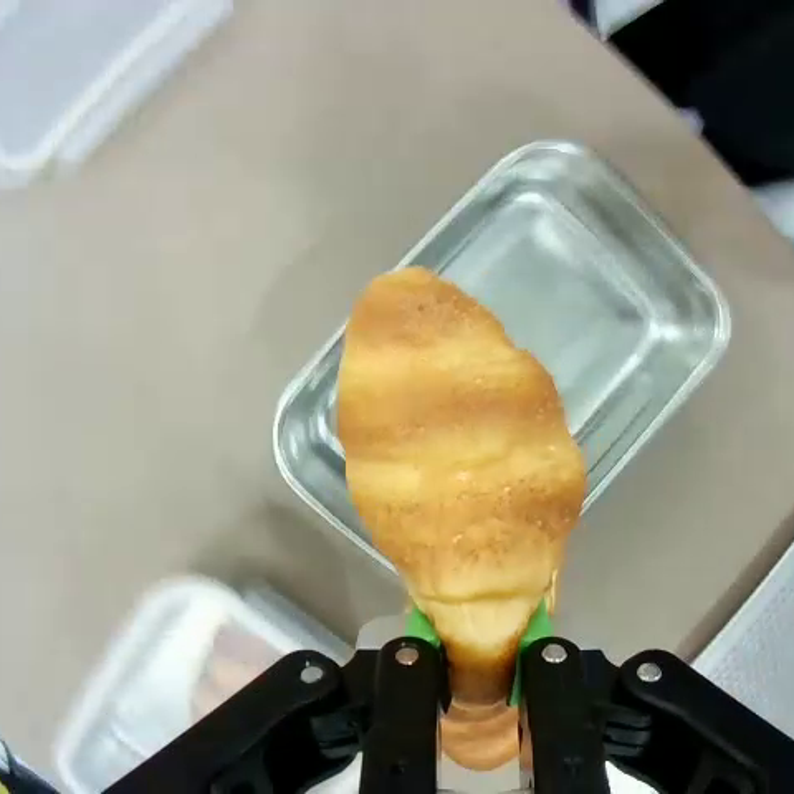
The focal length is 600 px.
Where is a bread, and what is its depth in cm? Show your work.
Location: (457, 447)
Opposite edges: (373, 282), (535, 607)
Size in the image = sqrt((535 - 373)**2 + (607 - 282)**2) = 363 px
Actual size ~ 7.1 cm
Depth = focal length * actual size / size in the image = 600 * 7.1 / 363 = 11.7 cm
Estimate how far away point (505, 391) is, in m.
0.11
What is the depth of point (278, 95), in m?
0.26
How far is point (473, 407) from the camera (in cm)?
10.9
